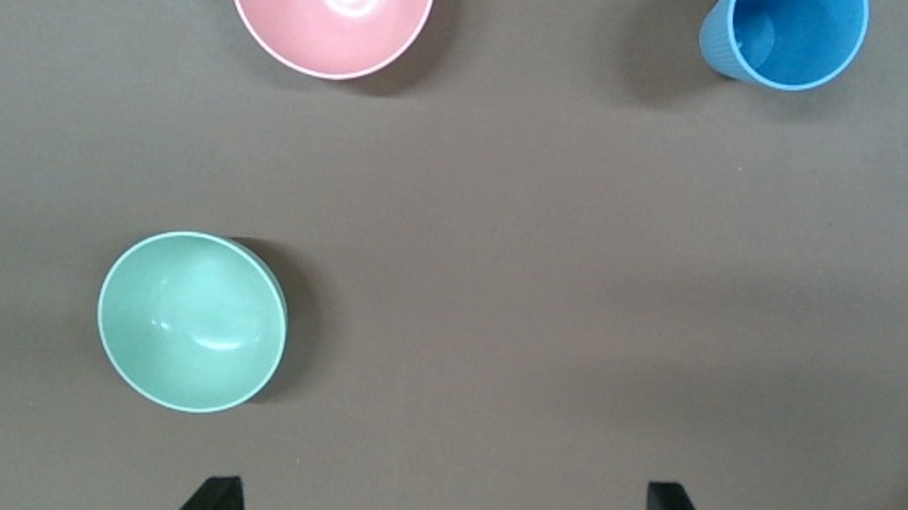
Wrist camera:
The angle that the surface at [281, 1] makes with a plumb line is 44 deg.
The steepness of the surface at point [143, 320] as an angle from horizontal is 59 deg.
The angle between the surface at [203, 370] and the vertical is 38 deg.
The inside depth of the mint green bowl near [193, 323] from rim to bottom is 1.8 inches.
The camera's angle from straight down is 12 deg.
